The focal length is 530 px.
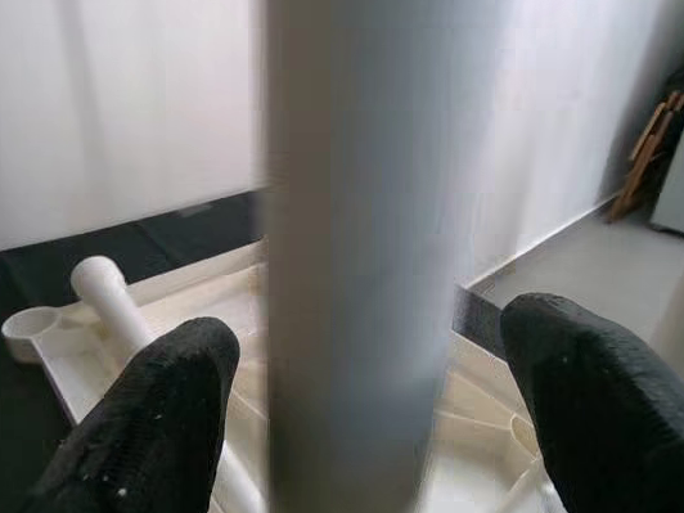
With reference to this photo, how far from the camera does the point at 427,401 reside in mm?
81

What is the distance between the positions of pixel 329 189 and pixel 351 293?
0.01m

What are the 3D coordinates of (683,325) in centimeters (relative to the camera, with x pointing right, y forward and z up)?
(22.8, 35.2, -4.6)

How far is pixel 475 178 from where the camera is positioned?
0.07 metres

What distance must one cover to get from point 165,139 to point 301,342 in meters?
0.79

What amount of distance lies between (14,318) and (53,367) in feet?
0.28

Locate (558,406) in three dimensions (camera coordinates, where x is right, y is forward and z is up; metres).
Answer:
(0.034, 0.082, -0.023)

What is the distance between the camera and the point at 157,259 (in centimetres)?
69.5

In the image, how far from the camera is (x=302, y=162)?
0.07m

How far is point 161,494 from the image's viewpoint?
0.07 m

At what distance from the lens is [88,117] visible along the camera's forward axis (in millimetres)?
707

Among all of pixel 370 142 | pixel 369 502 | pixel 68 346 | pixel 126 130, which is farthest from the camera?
pixel 126 130

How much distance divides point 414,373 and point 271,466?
0.114ft

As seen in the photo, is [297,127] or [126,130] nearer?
[297,127]

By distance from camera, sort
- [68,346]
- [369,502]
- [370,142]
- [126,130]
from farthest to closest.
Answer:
[126,130], [68,346], [369,502], [370,142]

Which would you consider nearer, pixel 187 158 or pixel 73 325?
pixel 73 325

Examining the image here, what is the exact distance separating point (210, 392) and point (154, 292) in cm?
50.2

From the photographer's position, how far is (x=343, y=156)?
0.06 m

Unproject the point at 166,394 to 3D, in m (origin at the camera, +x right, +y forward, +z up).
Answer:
(-0.024, 0.072, -0.019)

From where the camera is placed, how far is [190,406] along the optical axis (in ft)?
0.25

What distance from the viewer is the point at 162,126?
0.79 metres

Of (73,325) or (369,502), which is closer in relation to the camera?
(369,502)
